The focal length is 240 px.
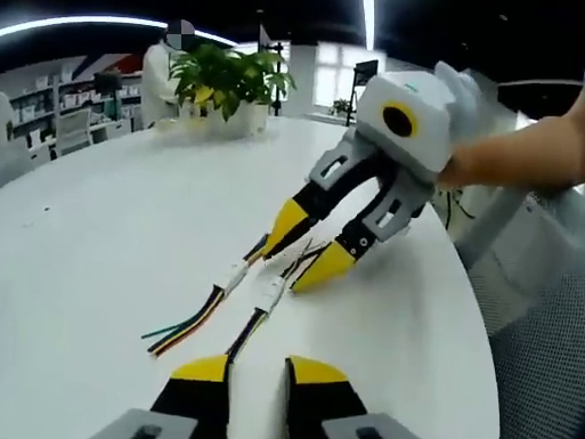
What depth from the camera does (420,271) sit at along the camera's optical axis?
0.729ft

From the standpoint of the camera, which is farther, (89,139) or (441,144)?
(89,139)

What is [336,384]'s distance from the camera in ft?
0.254

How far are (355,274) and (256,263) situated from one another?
8.8cm

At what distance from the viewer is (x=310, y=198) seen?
0.184 meters

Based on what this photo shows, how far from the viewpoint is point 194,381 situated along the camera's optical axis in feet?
0.224

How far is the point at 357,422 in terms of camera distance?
5.1cm

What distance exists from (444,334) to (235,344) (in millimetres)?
163

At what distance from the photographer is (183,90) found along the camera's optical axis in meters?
0.620

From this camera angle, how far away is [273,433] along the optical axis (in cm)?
8.3

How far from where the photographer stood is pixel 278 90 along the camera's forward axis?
70.1 cm

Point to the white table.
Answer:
(49, 259)

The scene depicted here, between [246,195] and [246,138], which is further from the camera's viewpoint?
[246,138]

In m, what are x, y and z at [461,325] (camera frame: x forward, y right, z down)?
(0.159, 0.154, 0.086)

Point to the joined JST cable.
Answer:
(268,294)

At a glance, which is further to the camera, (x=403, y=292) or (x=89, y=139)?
(x=89, y=139)

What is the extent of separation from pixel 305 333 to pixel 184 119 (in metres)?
0.683

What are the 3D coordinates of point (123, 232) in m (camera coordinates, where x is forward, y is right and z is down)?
(0.216, -0.183, 0.009)

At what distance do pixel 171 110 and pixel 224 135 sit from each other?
2.794 feet
